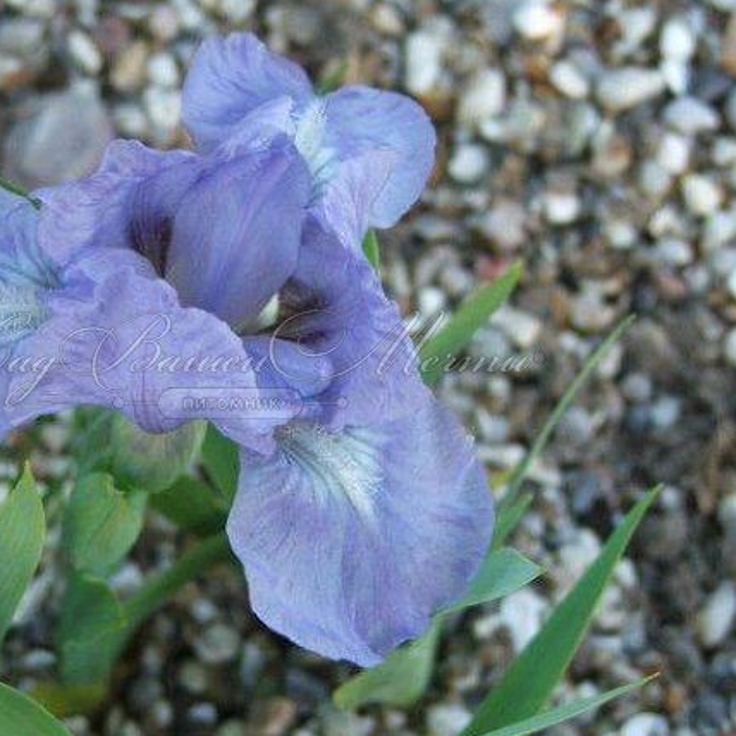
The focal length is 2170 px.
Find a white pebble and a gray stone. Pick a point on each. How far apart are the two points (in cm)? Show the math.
White pebble: pixel (630, 88), depth ≈ 36.8 cm
Gray stone: pixel (57, 138), depth ≈ 34.4 cm
Offset across the image ≈ 9.6 cm
Depth offset = 36.8 - 34.4 = 2.4 cm
Distance = √(offset across the image² + depth offset²) = √(9.6² + 2.4²) = 9.9 cm
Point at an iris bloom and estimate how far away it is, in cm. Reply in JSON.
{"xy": [188, 349], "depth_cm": 20.8}
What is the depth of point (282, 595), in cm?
22.2
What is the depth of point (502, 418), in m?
0.34
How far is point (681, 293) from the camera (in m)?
0.36
